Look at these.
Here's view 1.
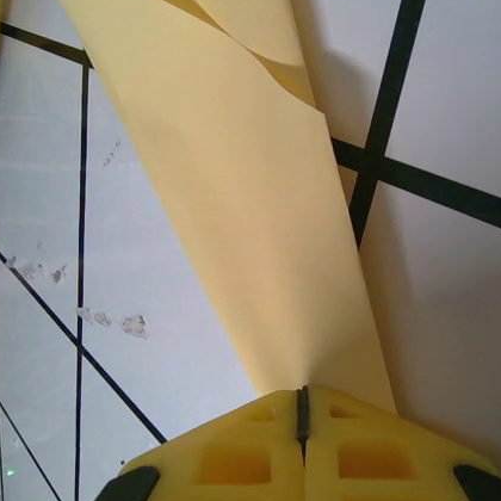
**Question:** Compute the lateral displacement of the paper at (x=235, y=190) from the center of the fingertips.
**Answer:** left 1.4 cm

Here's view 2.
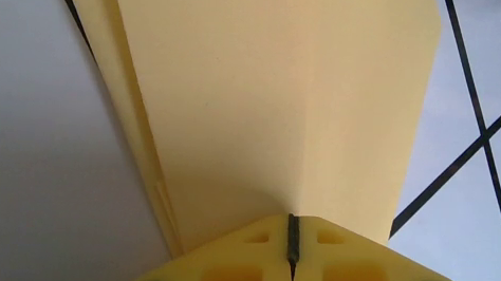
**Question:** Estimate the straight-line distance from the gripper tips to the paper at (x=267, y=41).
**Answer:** approximately 4.4 cm

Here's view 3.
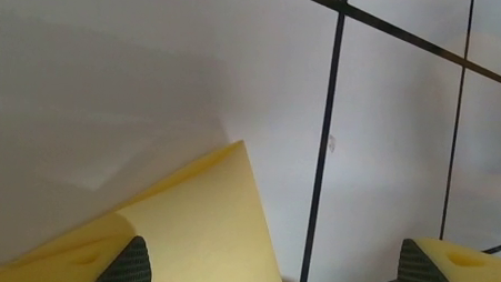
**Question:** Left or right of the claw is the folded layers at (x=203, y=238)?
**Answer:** left

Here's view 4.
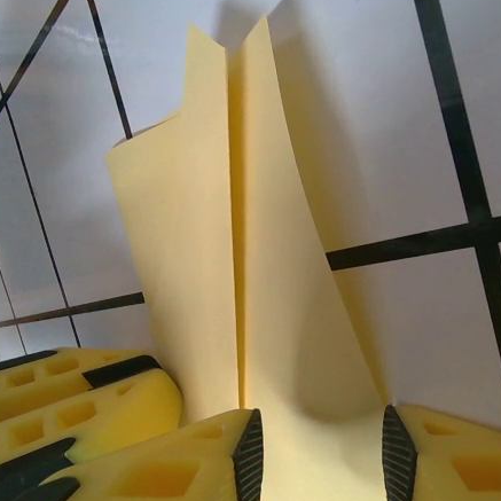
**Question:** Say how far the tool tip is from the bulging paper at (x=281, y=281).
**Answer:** approximately 3.3 cm

